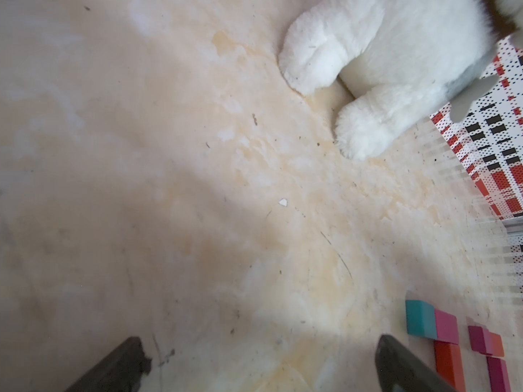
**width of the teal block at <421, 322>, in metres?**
Roughly 0.030 m

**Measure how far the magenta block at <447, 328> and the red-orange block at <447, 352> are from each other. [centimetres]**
Roughly 2.2 cm

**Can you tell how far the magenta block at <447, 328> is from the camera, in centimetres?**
Roughly 25.7 cm

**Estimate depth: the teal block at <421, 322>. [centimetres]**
Roughly 22.9 cm

